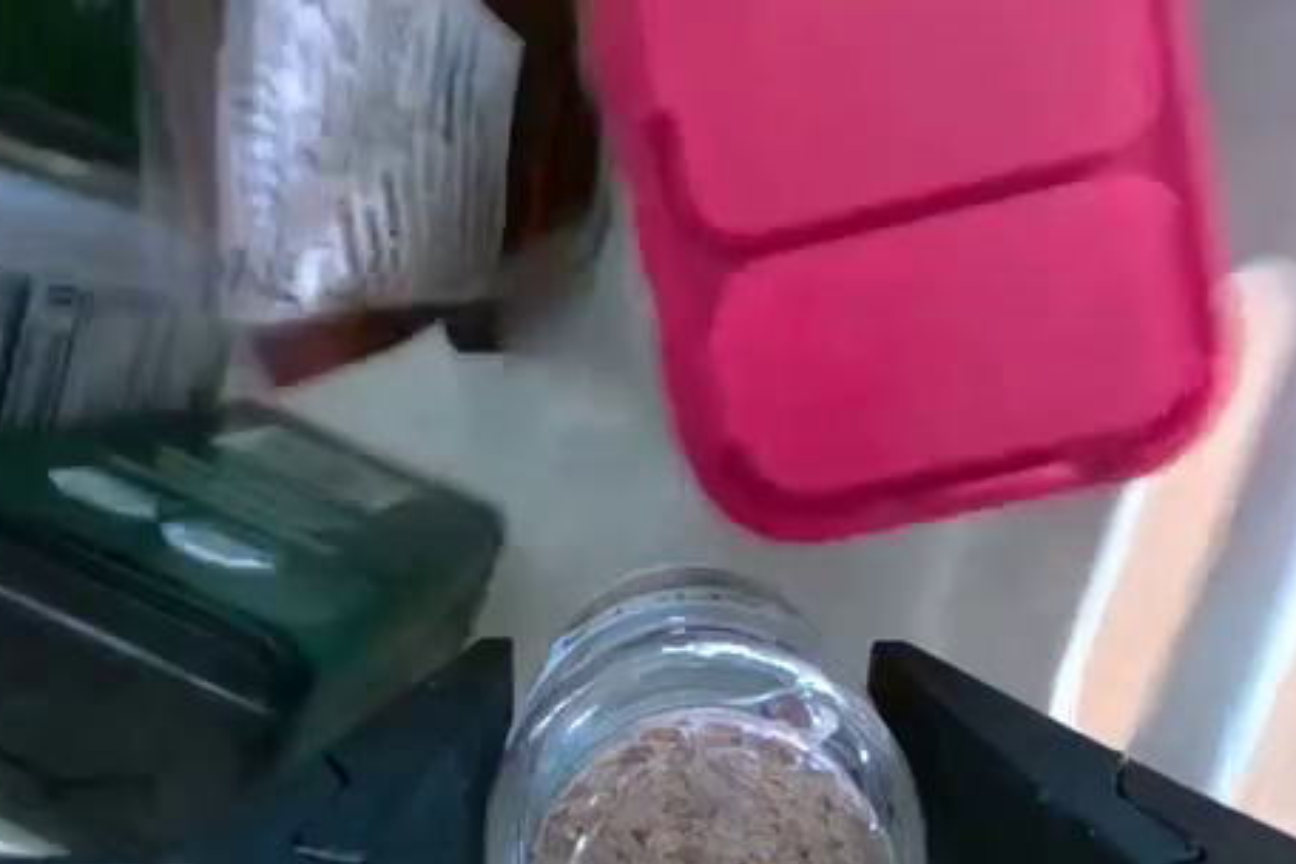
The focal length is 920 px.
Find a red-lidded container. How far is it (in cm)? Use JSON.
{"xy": [908, 257], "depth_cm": 7.8}
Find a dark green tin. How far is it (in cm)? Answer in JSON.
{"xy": [140, 615], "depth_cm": 8.6}
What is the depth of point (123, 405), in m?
0.120
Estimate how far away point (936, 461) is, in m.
0.081
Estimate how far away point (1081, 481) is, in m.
0.081
